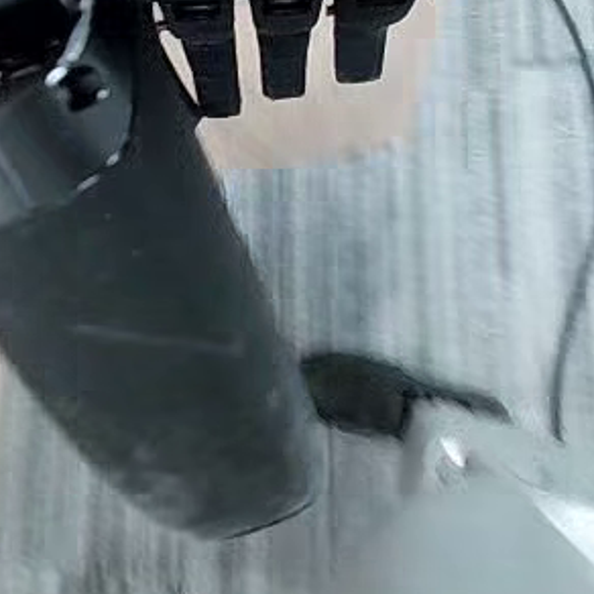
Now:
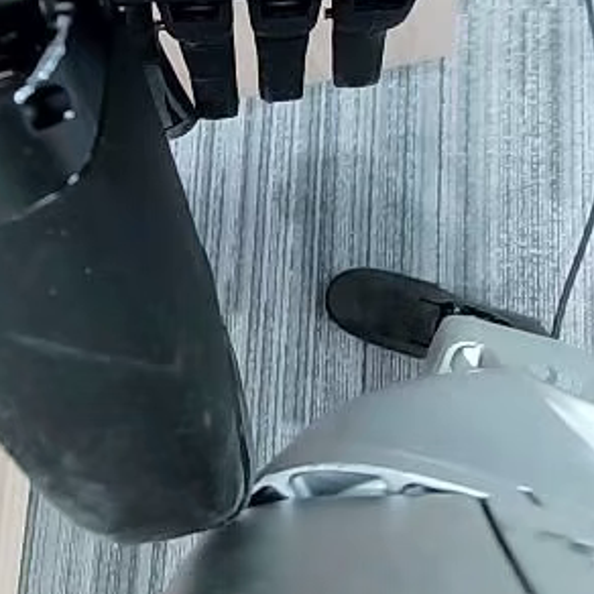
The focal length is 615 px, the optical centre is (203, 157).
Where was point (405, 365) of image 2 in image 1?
[375, 454]
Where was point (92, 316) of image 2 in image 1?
on the gripper
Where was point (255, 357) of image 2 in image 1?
hidden
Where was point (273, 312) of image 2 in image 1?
hidden
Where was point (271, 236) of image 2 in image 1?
hidden
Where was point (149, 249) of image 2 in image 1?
on the gripper
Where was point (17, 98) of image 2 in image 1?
moved
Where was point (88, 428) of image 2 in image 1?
on the gripper
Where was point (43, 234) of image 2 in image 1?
on the gripper
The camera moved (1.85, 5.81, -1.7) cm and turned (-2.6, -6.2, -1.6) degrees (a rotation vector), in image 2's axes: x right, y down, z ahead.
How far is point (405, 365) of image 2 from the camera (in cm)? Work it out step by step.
Match in image 1: (375, 454)
Lens distortion: small
Corrected for the turn = (375, 454) rotated by (2.6, 6.2, 1.6) degrees = (436, 436)
Parallax in y = 436 - 365 = 71 px
Pixels from centre = 436 - 157 = 279 px
Depth = (focal length * move down - pixels from centre * move ahead) / parallax = (615 * 5.81 - 279 * (-1.7)) / 71 = (3573.15 - (-474.3)) / 71 = 4047.45 / 71 = 57.0 cm
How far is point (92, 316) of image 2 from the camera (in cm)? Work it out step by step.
Match in image 1: it moves with the camera, so can't triangulate
Estimated depth ≈ 6.9 cm
